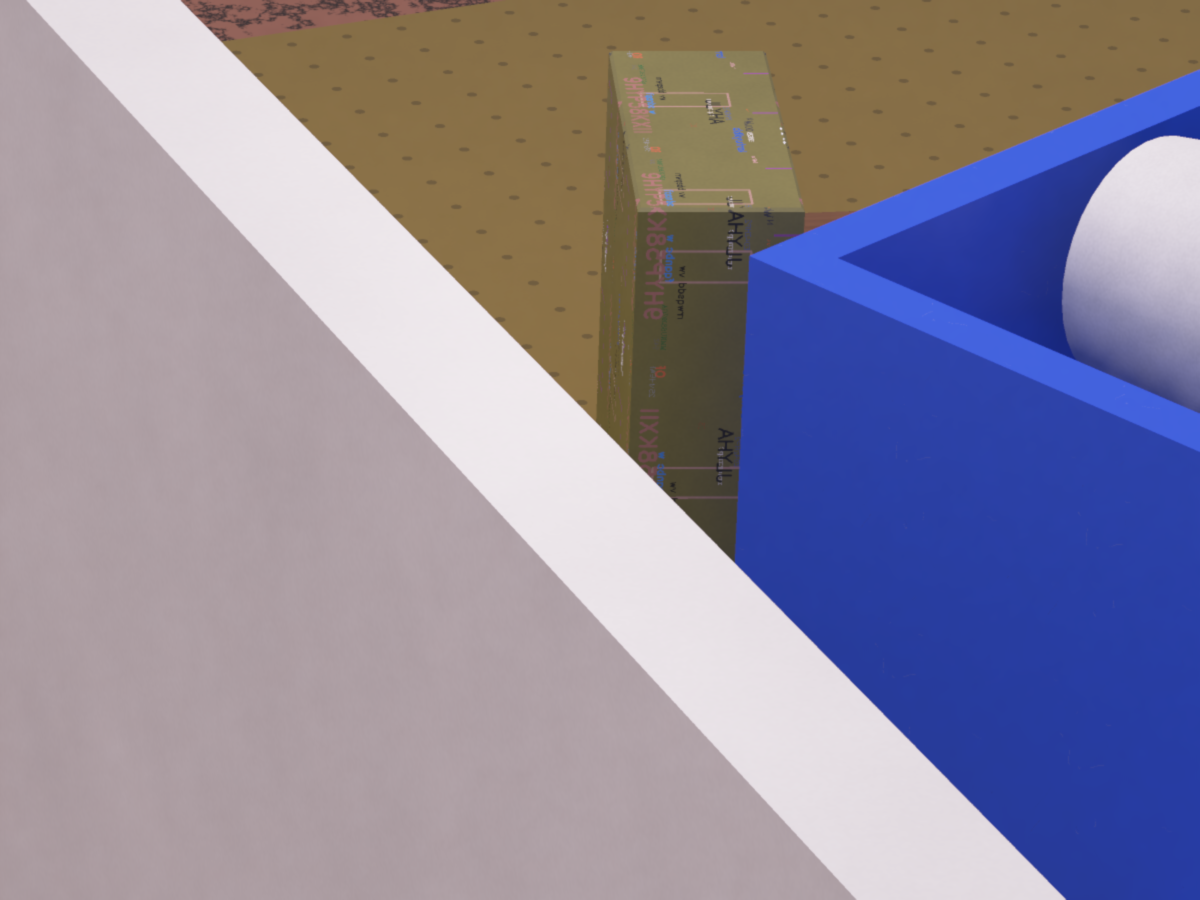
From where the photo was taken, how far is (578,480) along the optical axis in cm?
64.5

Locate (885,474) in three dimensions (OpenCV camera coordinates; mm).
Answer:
(62, 5, 1206)

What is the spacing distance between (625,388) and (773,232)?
0.058m

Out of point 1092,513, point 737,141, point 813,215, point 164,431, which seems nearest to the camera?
point 164,431

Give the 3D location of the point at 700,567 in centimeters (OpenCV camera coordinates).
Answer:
(1.1, 1.3, 62.6)

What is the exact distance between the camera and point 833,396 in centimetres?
121.0

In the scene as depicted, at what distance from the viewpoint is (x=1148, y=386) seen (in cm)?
124.7

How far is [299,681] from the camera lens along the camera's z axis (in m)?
0.711

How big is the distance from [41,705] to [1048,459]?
394 millimetres

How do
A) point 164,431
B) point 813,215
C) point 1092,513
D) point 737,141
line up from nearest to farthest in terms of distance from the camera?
point 164,431 < point 1092,513 < point 737,141 < point 813,215

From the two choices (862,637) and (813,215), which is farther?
(813,215)

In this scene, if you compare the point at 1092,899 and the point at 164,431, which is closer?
the point at 164,431

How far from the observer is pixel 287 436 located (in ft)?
2.295

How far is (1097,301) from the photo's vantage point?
1248mm

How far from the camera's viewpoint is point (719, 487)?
1284 millimetres

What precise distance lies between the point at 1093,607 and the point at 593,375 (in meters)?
0.392

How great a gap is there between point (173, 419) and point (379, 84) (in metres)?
0.991

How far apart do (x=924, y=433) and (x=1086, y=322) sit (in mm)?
77

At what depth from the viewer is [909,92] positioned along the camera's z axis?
5.682ft

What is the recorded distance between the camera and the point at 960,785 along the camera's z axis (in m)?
1.220

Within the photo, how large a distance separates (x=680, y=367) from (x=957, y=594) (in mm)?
103

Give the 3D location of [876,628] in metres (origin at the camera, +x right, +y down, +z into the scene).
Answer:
(0.061, 0.040, 1.223)

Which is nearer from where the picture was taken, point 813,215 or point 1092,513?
point 1092,513
